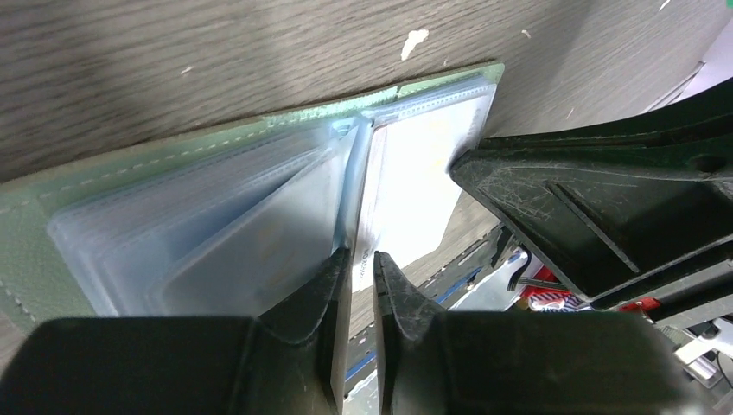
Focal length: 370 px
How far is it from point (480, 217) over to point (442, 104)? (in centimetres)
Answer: approx 14.9 cm
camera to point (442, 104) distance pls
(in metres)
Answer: About 0.128 m from the camera.
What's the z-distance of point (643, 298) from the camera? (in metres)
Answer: I'd say 0.143 m.
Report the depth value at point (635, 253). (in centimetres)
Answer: Point (635, 253) sits about 14.3 cm away.
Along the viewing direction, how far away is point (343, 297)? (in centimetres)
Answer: Point (343, 297) sits about 10.6 cm away.
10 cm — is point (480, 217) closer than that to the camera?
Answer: No.
